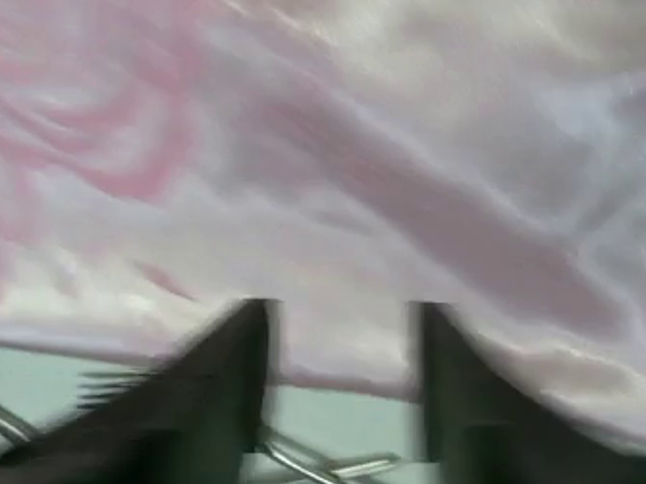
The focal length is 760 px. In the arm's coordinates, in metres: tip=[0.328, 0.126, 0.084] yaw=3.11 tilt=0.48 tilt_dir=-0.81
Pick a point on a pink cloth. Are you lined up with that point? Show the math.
Pink cloth: at (120, 47)
Where the gripper would land: (440, 165)
Error right in the image ≈ -0.097 m
Error up in the image ≈ 0.023 m
Image right, in the arm's axes = (cos(yaw), sin(yaw)) = (cos(3.11), sin(3.11)) = (-1.000, 0.032)
Image up, in the arm's axes = (-sin(yaw), cos(yaw)) = (-0.032, -1.000)
Move = error right × image right + error up × image up = -0.097 × (-1.000, 0.032) + 0.023 × (-0.032, -1.000) = (0.096, -0.026) m
New position = tip + move = (0.328, 0.126) + (0.096, -0.026) = (0.424, 0.100) m
Length of the move = √(0.096² + (-0.026)²) = 0.099 m
Lined up (within 0.02 m)? 0.099 ≥ 0.02, so no
